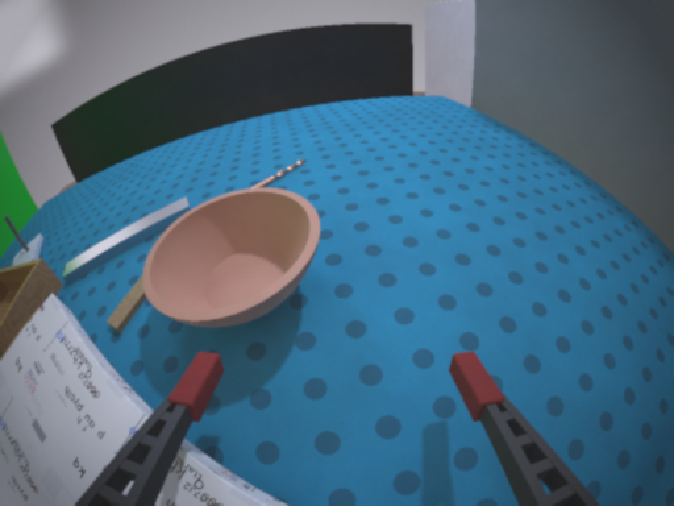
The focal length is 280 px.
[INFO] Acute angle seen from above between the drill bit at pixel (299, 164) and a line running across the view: 50 degrees
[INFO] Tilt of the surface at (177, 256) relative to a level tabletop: 60 degrees
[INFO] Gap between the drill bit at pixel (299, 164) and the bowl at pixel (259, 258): 2 in
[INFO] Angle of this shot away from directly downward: 47 degrees
